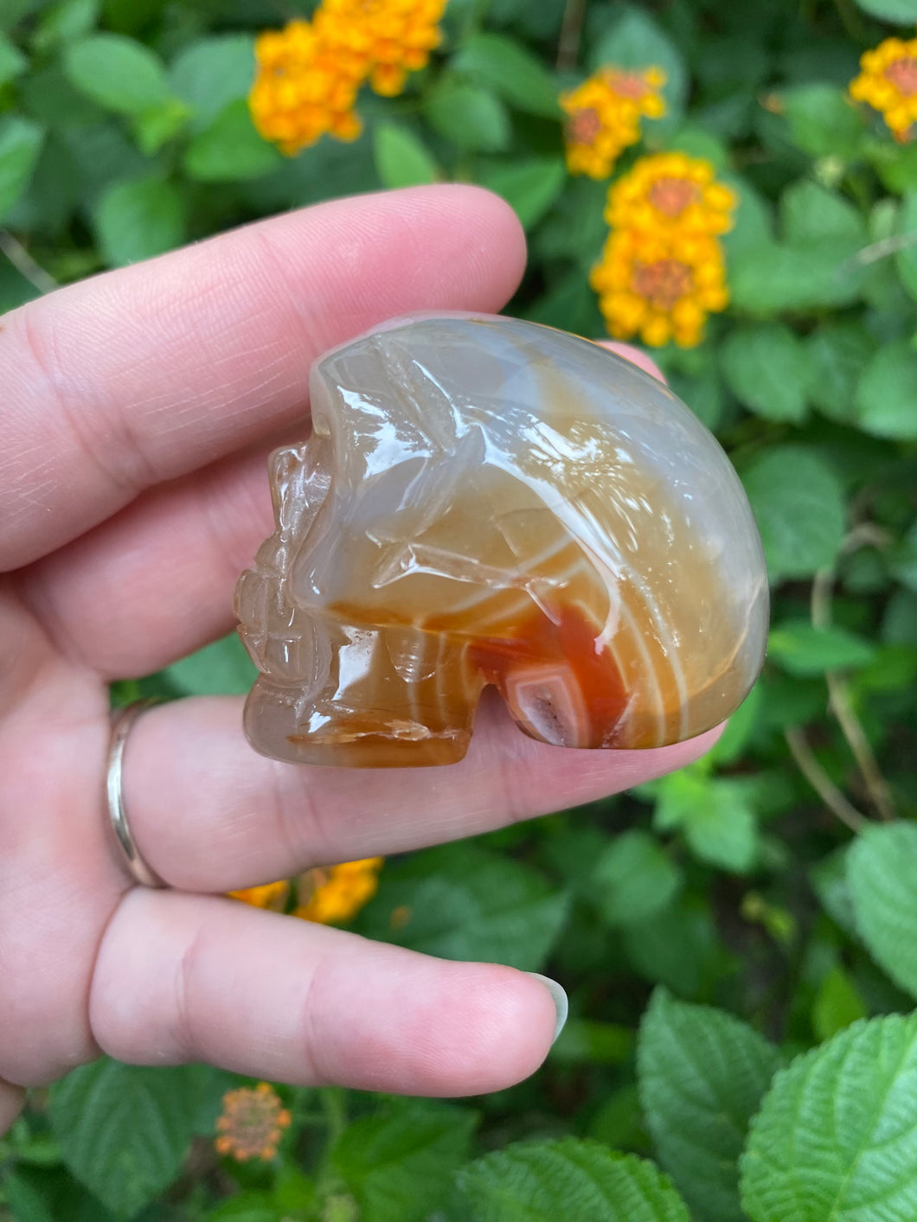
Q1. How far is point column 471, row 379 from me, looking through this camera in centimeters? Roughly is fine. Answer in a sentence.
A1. From the viewpoint of this photo, point column 471, row 379 is 13 centimetres away.

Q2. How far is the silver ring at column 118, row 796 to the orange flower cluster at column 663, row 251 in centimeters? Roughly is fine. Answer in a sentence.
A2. distance from the silver ring at column 118, row 796 to the orange flower cluster at column 663, row 251 is roughly 10 centimetres

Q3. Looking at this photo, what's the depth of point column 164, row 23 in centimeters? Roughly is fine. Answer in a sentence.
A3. The estimated depth of point column 164, row 23 from the camera is 21 centimetres.

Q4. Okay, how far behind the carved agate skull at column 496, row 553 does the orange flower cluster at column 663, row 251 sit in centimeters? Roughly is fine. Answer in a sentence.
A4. The front-to-back separation from the carved agate skull at column 496, row 553 back to the orange flower cluster at column 663, row 251 is 4 centimetres.

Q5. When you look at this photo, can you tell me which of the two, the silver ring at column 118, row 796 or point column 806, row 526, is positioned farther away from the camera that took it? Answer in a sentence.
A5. Between the silver ring at column 118, row 796 and point column 806, row 526, the greater distance from the camera belongs to point column 806, row 526.

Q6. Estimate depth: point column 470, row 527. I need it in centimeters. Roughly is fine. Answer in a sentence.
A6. From the look of it, point column 470, row 527 is 13 centimetres from the camera.

